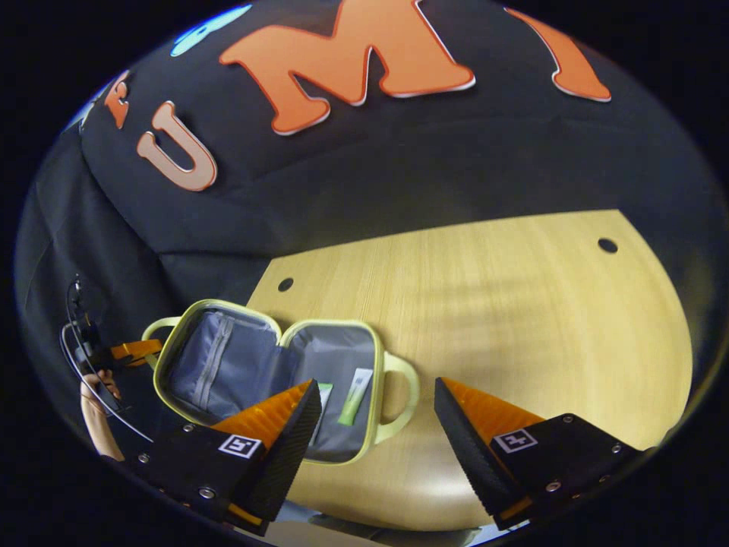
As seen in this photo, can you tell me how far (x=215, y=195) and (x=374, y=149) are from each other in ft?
1.379

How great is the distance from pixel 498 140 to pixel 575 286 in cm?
34.0

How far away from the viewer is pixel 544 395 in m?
0.243

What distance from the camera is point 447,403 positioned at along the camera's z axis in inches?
4.31

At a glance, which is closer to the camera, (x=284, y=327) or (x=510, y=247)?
(x=510, y=247)

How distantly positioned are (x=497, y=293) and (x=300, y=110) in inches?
20.25

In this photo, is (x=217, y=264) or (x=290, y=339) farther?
(x=217, y=264)

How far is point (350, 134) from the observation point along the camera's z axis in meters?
0.372

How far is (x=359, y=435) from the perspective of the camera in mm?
294

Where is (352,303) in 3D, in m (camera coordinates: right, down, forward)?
(-0.025, 0.073, 0.519)

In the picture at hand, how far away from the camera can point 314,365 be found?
42.2cm

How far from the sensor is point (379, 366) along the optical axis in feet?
1.138

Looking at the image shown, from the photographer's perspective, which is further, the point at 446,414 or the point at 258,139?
the point at 258,139

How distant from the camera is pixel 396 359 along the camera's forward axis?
1.188 feet

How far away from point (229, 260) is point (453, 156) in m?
0.729

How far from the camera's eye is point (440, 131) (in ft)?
1.125

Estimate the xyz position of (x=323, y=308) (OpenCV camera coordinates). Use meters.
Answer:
(-0.092, 0.089, 0.543)

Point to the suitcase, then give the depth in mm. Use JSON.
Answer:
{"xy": [277, 379], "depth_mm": 373}
